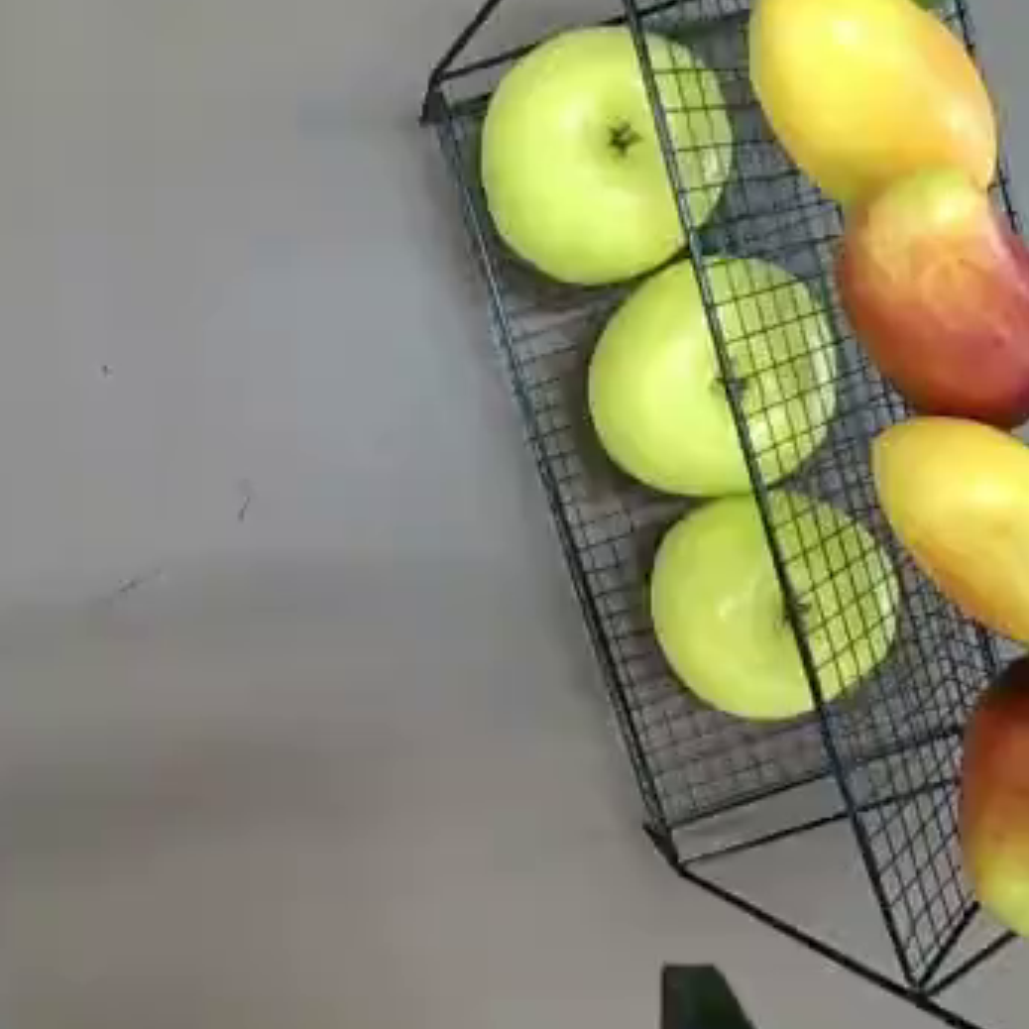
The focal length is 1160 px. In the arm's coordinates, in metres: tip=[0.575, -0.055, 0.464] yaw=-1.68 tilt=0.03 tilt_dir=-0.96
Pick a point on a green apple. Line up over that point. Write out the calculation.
Green apple: at (581, 197)
Going straight down, the gripper lands at: (363, 595)
Error right in the picture: about 0.097 m
Error up in the picture: about 0.181 m
Picture right, in the arm's axes = (cos(yaw), sin(yaw)) = (cos(-1.68), sin(-1.68)) = (-0.109, -0.994)
Picture up, in the arm's axes = (-sin(yaw), cos(yaw)) = (0.994, -0.109)
Move = error right * picture right + error up * picture up = 0.097 * (-0.109, -0.994) + 0.181 * (0.994, -0.109) = (0.169, -0.116) m
Goal = tip + move = (0.575, -0.055) + (0.169, -0.116) = (0.744, -0.171) m
Distance to move = sqrt(0.169^2 + (-0.116)^2) = 0.205 m
Already lined up (within 0.02 m)? 0.205 >= 0.02, so no
